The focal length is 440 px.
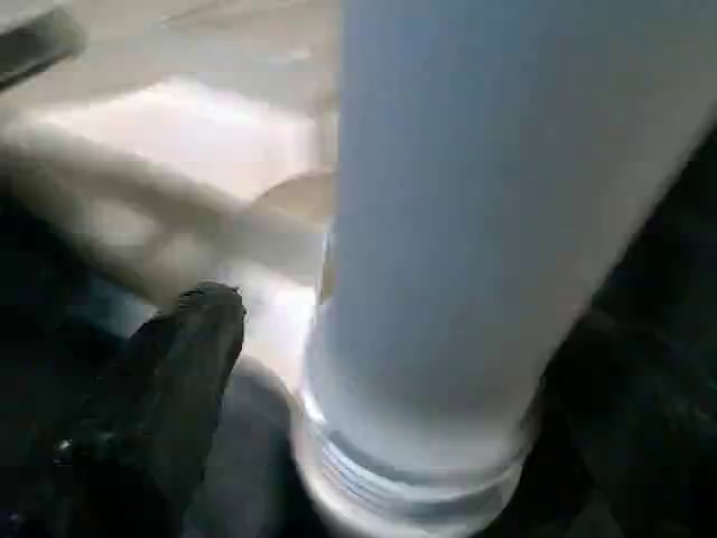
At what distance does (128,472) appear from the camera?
5.5 cm

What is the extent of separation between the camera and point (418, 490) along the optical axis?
8.0cm

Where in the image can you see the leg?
[471,224]

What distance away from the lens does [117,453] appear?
0.177 ft
